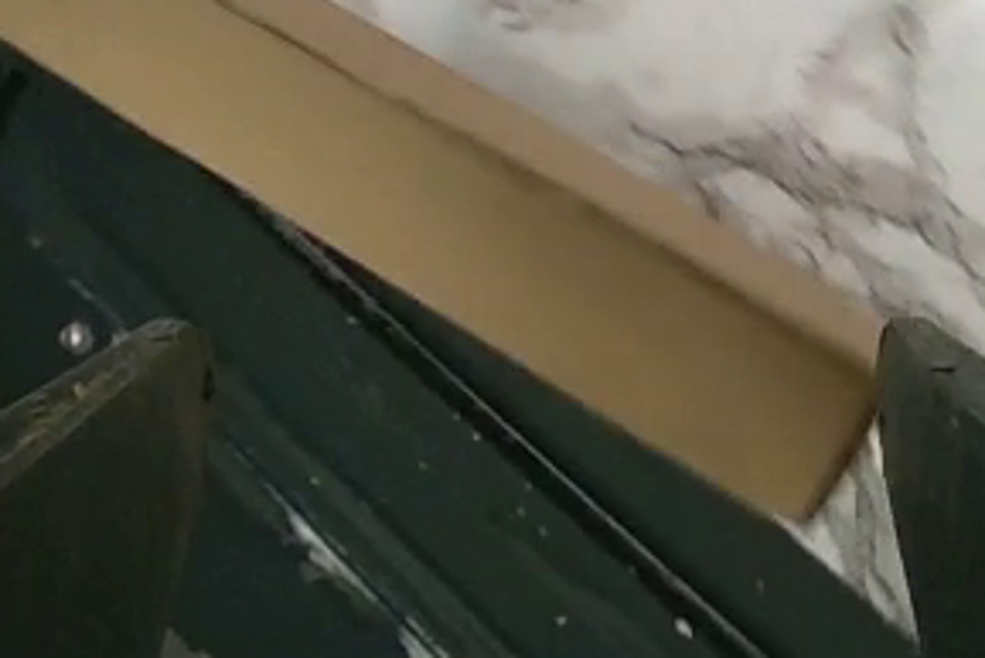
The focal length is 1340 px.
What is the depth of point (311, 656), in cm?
40.8
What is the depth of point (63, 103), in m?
0.481
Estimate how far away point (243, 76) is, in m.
0.219
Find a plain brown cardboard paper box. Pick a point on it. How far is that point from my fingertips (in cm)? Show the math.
Where the fingertips would meet: pixel (537, 348), depth ~ 14.9 cm
Plain brown cardboard paper box: pixel (570, 264), depth ~ 21.6 cm
Forward = object depth - fingertip depth = 21.6 - 14.9 = 6.7 cm
Right of the fingertips ~ 0.3 cm
Down from the fingertips ~ -0.5 cm
Total distance = sqrt(forward**2 + right**2 + down**2) = sqrt(6.7**2 + 0.3**2 + (-0.5)**2) = 6.7 cm
